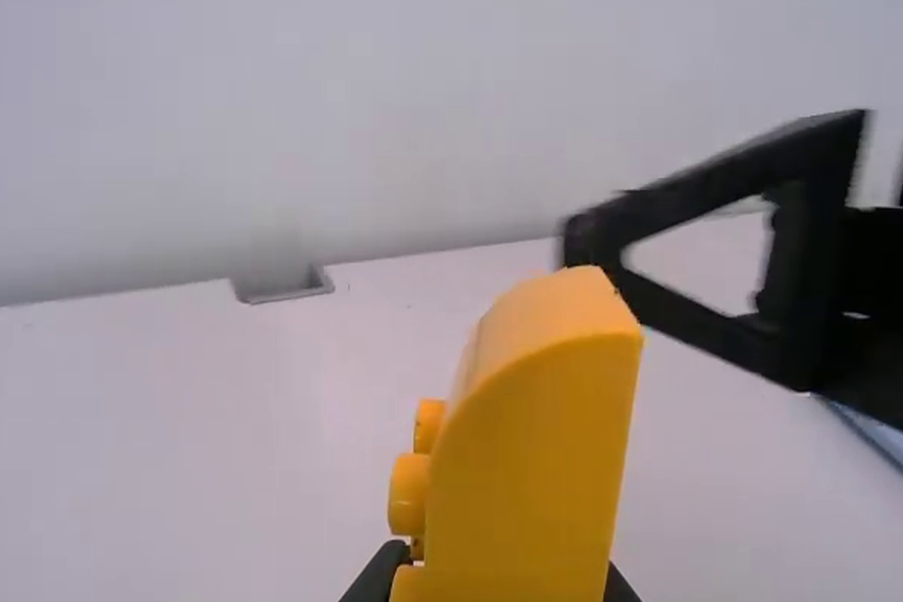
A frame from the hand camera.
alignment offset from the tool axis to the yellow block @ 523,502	4 millimeters right, 33 millimeters up
